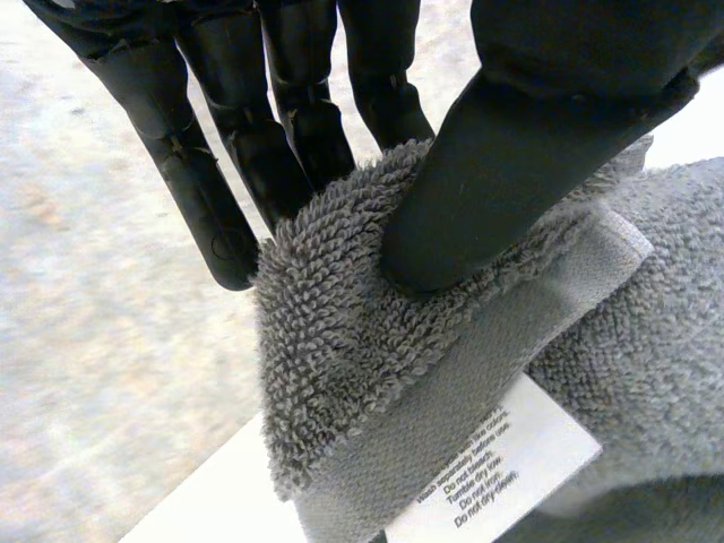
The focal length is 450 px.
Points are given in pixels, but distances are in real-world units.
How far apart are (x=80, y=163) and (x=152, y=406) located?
34.8cm

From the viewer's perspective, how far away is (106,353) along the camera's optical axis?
0.60 metres

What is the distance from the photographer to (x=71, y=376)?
1.927 ft

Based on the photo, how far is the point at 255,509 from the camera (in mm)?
501

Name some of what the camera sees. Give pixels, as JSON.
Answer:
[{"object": "white label", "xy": [497, 464]}, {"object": "towel", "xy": [339, 372]}]

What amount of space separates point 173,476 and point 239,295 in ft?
0.90

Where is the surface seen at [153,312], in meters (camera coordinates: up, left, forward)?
(-0.053, 0.297, 0.625)

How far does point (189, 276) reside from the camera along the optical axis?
0.64 meters

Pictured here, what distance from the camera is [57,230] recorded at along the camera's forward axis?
1.906 ft

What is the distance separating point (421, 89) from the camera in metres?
0.80

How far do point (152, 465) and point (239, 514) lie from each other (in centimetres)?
19.4

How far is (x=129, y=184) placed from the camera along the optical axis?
615mm

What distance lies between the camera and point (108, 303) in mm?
604

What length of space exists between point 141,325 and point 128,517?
268 millimetres

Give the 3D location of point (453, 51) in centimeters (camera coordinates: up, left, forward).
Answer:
(41.8, -16.8, 82.3)

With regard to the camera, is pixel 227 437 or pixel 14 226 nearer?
pixel 14 226
